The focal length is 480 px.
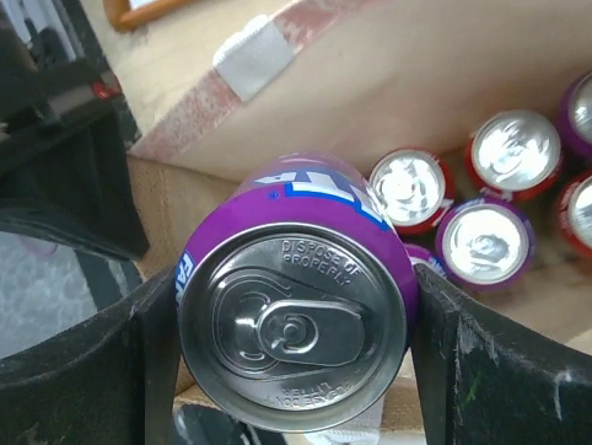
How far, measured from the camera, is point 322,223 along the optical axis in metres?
0.110

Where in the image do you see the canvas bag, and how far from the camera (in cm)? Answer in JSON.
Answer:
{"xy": [416, 66], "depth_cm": 29.0}

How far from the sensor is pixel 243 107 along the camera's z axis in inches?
10.81

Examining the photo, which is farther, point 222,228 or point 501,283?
point 501,283

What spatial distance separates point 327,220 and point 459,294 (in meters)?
0.036

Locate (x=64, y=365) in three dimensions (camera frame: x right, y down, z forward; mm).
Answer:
(-36, 22, 75)

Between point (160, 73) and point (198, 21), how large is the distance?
0.245ft

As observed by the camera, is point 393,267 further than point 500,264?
No

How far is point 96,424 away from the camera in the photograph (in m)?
0.078

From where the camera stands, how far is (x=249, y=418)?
12.0cm

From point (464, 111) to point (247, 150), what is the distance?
0.161 metres

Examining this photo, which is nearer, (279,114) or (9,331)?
(279,114)

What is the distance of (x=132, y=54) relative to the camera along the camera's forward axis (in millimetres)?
587

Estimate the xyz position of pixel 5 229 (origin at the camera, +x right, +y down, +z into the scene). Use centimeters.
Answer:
(-12.5, 0.3, 20.7)

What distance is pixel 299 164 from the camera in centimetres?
14.1

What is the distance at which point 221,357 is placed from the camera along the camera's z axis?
115 millimetres

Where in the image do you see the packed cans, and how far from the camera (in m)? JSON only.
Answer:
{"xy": [515, 153], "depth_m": 0.322}

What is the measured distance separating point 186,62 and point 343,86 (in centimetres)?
32.6

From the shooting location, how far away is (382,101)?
12.54 inches
